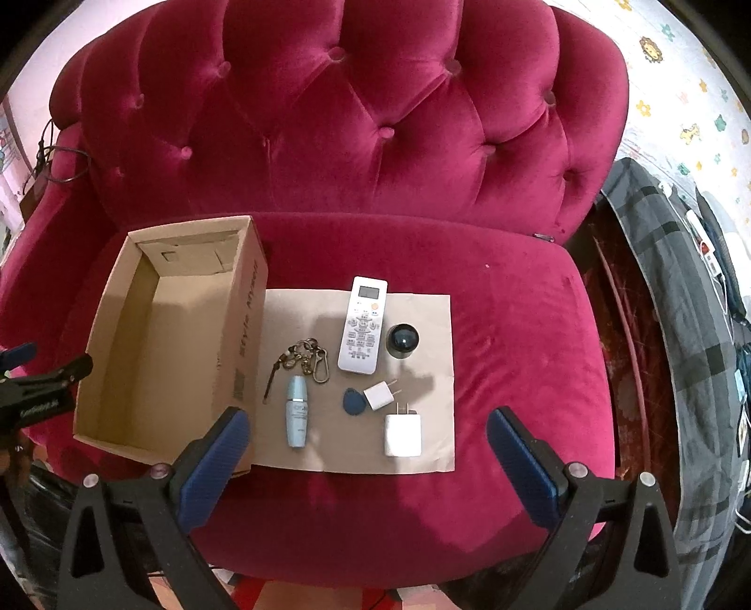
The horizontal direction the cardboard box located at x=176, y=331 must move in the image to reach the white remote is right.
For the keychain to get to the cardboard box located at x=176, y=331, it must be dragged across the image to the left.
